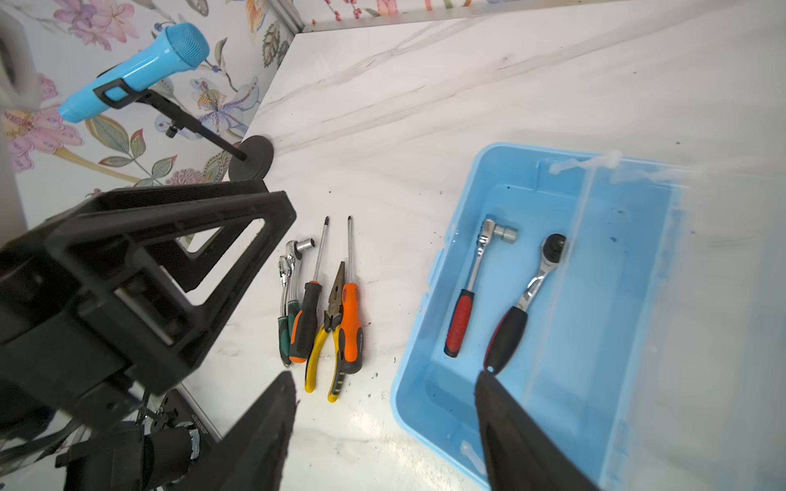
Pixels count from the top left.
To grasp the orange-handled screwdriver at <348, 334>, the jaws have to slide left.
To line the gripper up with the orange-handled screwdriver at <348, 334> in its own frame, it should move 3.9 cm to the left and 16.5 cm down.
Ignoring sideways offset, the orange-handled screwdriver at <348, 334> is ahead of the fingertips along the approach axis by 18.3 cm.
